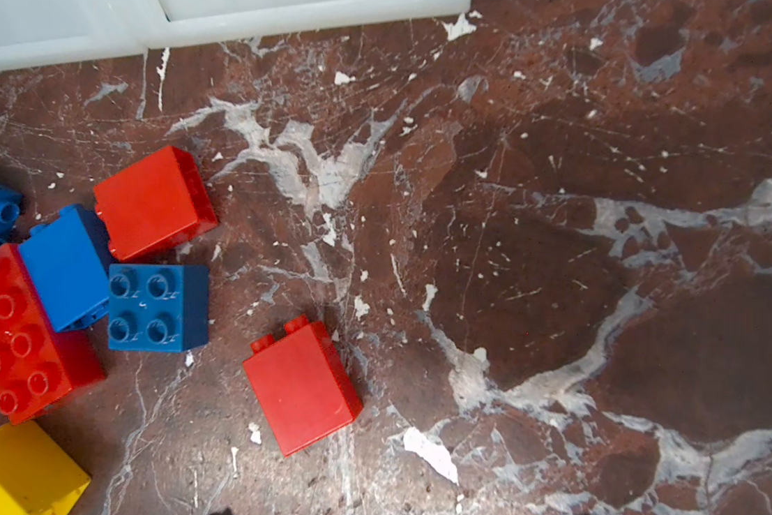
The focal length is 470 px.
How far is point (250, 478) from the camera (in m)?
0.199
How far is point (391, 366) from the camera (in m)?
0.190
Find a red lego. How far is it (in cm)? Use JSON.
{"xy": [297, 375], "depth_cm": 18.0}
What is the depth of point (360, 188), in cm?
19.2
